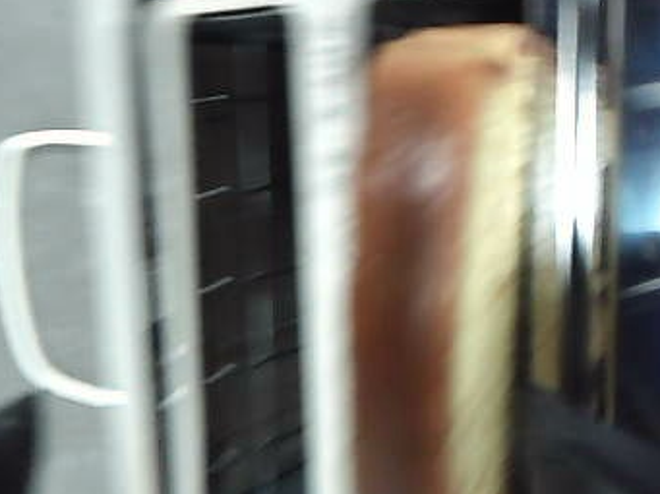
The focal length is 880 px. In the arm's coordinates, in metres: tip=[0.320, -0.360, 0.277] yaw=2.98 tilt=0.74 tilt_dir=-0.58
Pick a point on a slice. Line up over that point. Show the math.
Slice: pixel (442, 318)
Spot straight below the gripper: (403, 405)
Error right in the image ≈ 0.007 m
Error up in the image ≈ 0.015 m
Image right, in the arm's axes = (cos(yaw), sin(yaw)) = (cos(2.98), sin(2.98)) = (-0.987, 0.161)
Image up, in the arm's axes = (-sin(yaw), cos(yaw)) = (-0.161, -0.987)
Move = error right × image right + error up × image up = 0.007 × (-0.987, 0.161) + 0.015 × (-0.161, -0.987) = (-0.009, -0.014) m
Target = tip + move = (0.320, -0.360) + (-0.009, -0.014) = (0.311, -0.374) m
Distance to move = √((-0.009)² + (-0.014)²) = 0.017 m
Lined up before the move (within 0.02 m)? 0.017 < 0.02, so yes
